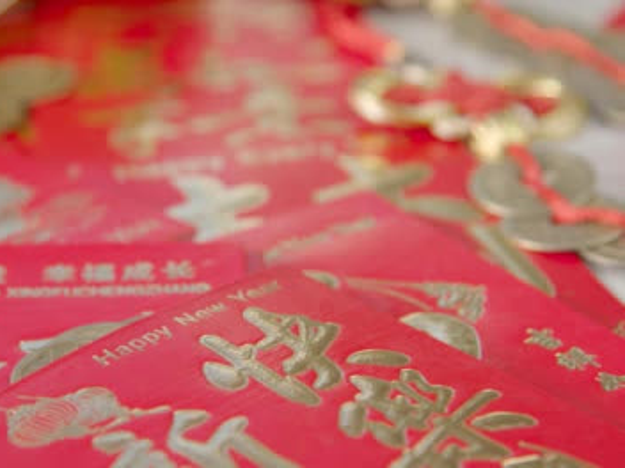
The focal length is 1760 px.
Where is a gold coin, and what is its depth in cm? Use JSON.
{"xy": [521, 197], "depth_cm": 33.2}
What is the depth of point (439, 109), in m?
0.366
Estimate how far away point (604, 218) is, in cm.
32.1
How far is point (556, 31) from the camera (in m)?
0.399
